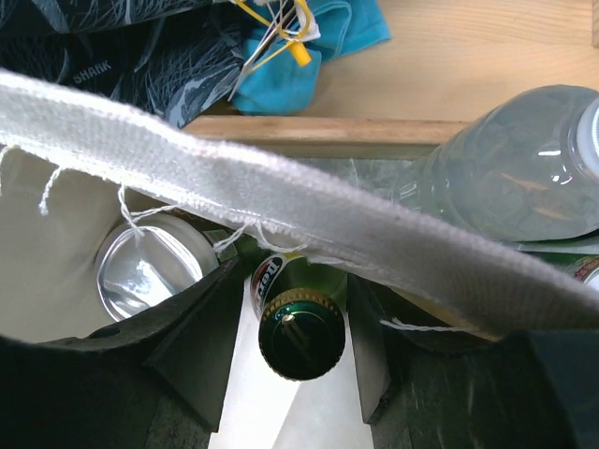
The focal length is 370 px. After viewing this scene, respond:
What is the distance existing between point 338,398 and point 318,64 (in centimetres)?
24.2

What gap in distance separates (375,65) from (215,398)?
11.03 inches

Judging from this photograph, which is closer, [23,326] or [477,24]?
[23,326]

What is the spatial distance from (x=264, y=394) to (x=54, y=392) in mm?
274

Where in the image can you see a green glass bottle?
[301, 335]

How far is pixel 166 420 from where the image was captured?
72mm

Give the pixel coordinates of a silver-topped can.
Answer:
(150,271)

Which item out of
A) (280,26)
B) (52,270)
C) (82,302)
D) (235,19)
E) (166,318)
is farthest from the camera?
(235,19)

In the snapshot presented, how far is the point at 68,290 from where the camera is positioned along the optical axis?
0.497 ft

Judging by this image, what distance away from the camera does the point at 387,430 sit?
73 millimetres

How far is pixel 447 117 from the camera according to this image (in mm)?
303

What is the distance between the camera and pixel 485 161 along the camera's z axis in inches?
5.97

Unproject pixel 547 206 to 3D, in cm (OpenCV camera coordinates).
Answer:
(9.2, -0.6, 13.9)

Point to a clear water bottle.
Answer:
[524,168]

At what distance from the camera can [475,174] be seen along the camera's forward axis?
158 mm

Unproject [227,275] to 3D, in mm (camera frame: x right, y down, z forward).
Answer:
(-26, 18, 123)

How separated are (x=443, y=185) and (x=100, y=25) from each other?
0.173 m

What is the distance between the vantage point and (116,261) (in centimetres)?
15.3

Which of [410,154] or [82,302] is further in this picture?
[410,154]

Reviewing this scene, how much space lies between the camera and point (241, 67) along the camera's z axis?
0.826 feet
